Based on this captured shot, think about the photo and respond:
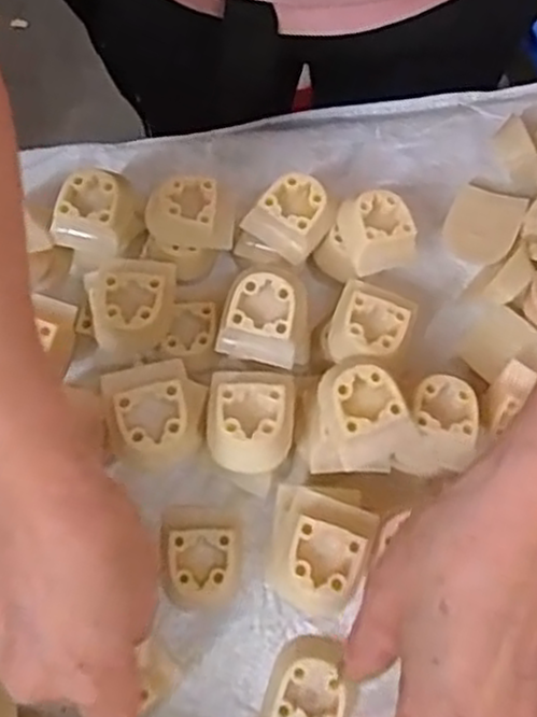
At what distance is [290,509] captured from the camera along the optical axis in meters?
0.370

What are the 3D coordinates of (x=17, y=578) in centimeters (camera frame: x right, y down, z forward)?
(-9.1, 7.7, 31.2)

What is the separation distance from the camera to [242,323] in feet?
1.238

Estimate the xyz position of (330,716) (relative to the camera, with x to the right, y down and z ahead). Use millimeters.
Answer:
(29, 154, 387)

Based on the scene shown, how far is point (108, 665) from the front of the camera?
316 millimetres

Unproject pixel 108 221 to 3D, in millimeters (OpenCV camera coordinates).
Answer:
(-81, -73, 401)

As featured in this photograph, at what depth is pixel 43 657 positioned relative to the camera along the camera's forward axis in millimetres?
312

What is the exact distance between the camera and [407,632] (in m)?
0.285

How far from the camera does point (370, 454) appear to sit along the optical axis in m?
0.375

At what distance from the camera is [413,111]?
0.469 metres

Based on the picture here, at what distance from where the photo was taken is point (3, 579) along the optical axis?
1.038 ft

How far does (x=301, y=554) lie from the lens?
35.2 centimetres
